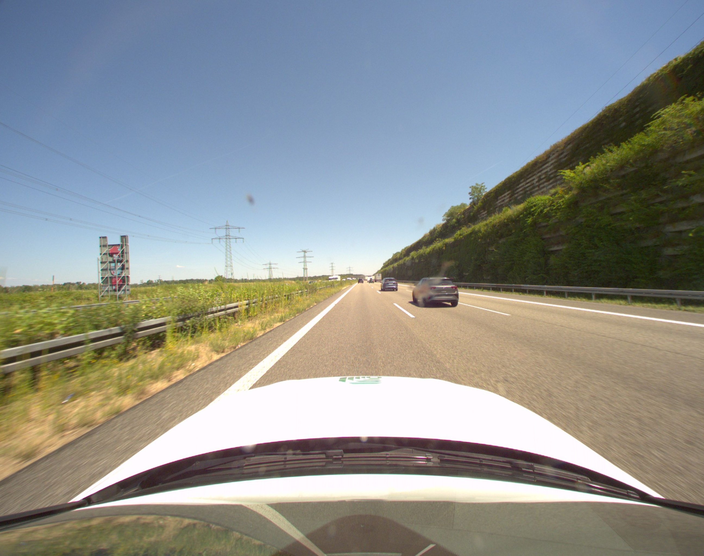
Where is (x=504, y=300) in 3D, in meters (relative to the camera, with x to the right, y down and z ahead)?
(9.07, 1.45, 16.16)

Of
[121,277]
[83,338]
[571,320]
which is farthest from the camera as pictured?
[121,277]

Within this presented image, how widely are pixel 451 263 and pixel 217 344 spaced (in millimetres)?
47426

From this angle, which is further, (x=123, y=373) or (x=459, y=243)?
(x=459, y=243)

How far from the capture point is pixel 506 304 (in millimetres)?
13785

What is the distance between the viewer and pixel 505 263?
29556mm

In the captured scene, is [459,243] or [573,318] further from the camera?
[459,243]

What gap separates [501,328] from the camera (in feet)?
24.6

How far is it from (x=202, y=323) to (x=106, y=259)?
96.7 ft

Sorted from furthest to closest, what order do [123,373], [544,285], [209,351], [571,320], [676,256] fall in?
[544,285]
[676,256]
[571,320]
[209,351]
[123,373]

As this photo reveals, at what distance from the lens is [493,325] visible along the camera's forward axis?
8.00 metres

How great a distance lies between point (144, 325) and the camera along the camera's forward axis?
538 cm

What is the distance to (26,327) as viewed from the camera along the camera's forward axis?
3554 mm

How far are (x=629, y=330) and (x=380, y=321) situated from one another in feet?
22.3

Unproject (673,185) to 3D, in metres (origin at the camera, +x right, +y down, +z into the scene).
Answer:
(16.17, -4.62, 13.47)

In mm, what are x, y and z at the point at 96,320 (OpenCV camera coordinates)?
(-4377, 732, 4427)

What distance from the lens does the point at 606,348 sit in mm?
5324

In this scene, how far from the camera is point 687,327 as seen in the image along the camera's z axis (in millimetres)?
7126

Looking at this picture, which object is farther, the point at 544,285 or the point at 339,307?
the point at 544,285

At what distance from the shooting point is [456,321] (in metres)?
9.07

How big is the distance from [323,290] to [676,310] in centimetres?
2005

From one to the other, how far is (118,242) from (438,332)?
33516 millimetres

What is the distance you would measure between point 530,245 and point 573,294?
7710mm
